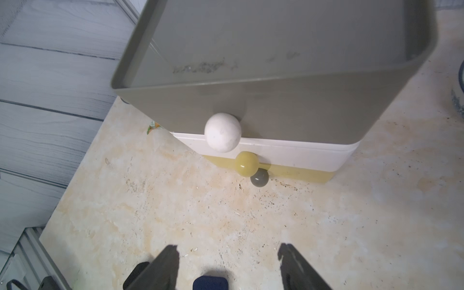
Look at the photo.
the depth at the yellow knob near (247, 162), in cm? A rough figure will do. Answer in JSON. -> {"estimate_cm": 19}
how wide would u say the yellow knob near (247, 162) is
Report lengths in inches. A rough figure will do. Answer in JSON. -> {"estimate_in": 1}
